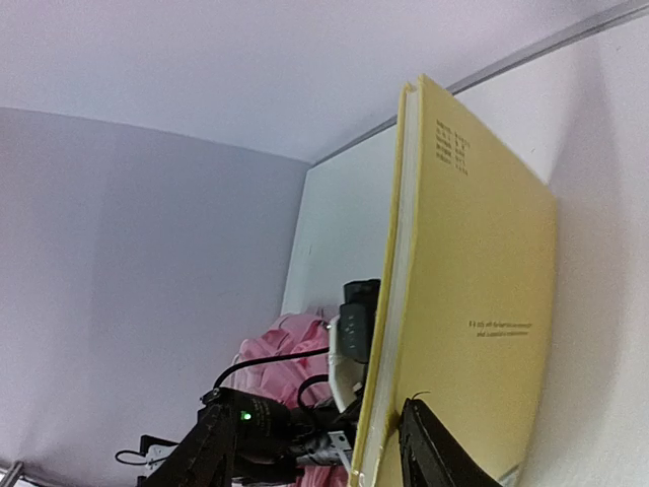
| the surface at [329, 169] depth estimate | 67.7 centimeters |
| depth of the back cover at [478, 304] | 12.8 centimeters |
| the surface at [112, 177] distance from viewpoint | 72.5 centimeters |
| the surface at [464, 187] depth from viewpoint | 12.6 centimeters |
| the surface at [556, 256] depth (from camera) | 18.7 centimeters |
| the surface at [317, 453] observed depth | 24.4 centimeters |
